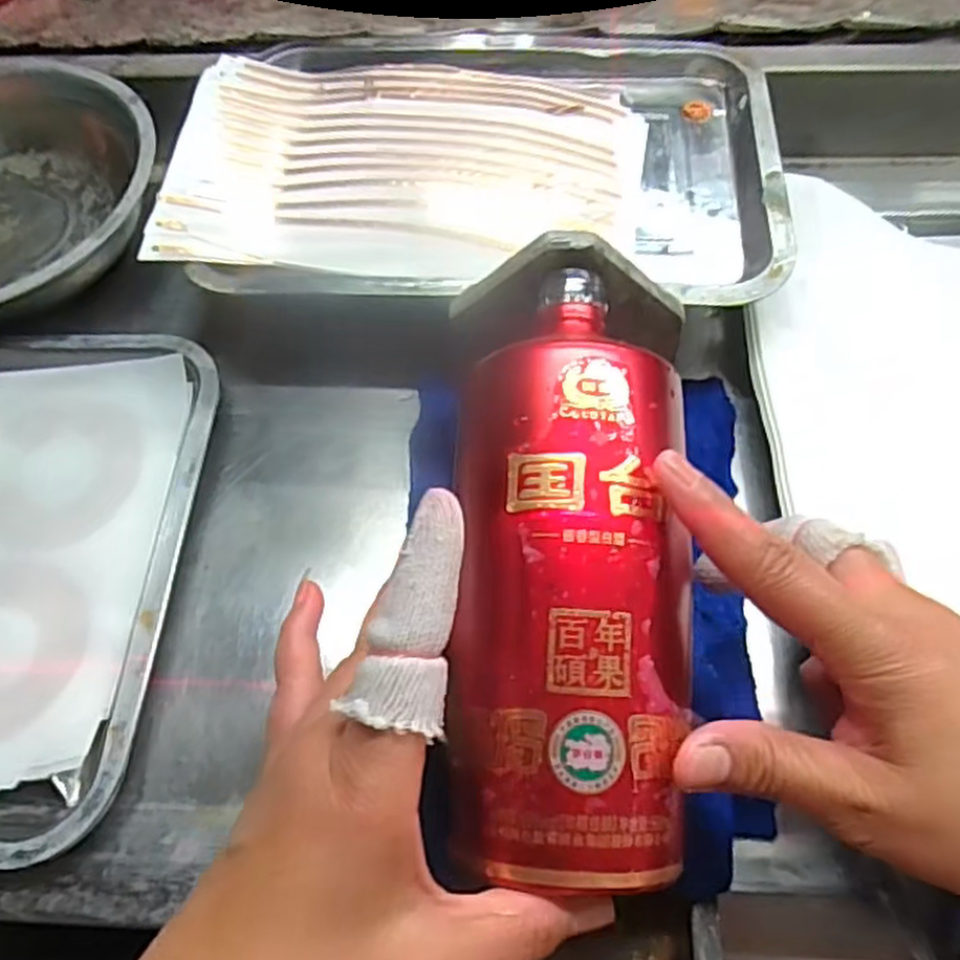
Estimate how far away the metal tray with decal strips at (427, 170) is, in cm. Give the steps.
Opposite edges: (167, 165), (786, 182)
True size ~ 33.9 cm
Size in the image = sqrt((786 - 167)**2 + (182 - 165)**2) = 619 px
Focal length ~ 790 px
Distance = focal length * true size / size in the image = 790 * 33.9 / 619 = 43.3 cm
